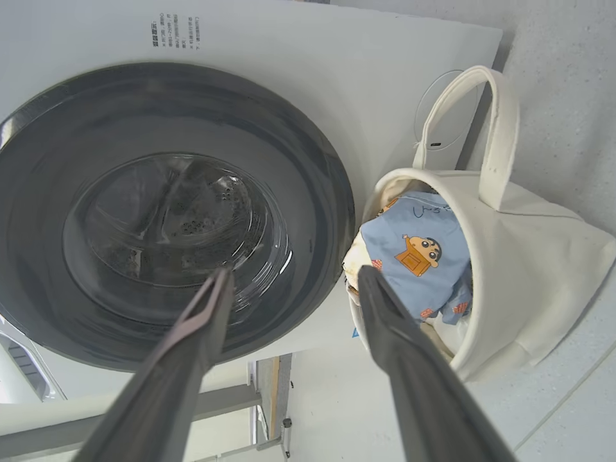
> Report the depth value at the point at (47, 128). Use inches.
~11.1 in.
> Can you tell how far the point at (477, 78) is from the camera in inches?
~12.4 in.
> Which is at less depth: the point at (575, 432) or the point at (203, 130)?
The point at (203, 130).
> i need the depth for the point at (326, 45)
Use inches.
~14.2 in.
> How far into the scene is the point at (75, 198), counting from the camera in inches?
~14.0 in.
